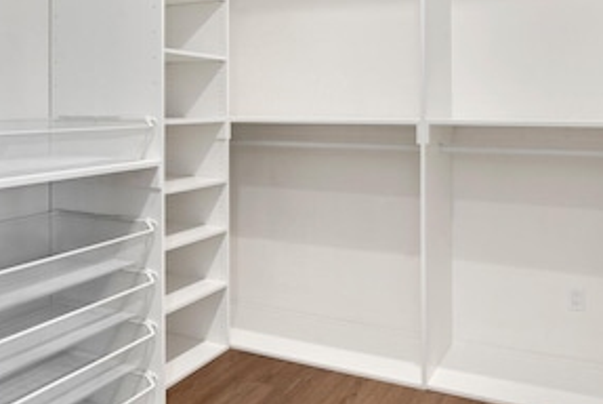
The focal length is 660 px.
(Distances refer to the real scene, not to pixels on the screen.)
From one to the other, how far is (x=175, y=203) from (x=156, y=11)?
4.06ft

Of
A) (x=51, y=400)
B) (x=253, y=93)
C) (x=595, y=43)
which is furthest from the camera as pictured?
(x=253, y=93)

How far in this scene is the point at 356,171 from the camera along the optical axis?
3.55 meters

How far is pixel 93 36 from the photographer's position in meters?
2.40

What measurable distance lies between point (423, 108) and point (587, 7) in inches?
35.4

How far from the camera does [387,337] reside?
359 cm

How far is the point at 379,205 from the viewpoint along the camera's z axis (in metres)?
3.53

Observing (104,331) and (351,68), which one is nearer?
(104,331)

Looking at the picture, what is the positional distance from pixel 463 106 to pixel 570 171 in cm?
55

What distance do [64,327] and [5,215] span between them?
1.70ft

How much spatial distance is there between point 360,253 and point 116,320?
1591 millimetres

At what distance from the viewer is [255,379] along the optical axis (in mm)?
3104

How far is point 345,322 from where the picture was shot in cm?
367

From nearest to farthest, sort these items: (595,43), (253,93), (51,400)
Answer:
1. (51,400)
2. (595,43)
3. (253,93)

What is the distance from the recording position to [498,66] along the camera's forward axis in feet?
10.5

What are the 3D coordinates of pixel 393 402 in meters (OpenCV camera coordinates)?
(0.36, 0.81, 2.94)

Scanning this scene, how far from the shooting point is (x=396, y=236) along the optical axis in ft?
11.6

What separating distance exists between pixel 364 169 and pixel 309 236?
49 cm

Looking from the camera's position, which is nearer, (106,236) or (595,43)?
(106,236)

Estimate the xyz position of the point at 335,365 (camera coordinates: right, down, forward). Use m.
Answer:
(0.14, 0.74, 3.26)

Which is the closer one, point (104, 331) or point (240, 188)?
point (104, 331)

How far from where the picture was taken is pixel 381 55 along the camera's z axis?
11.2 ft

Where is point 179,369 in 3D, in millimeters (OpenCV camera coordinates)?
(-563, 742, 3089)
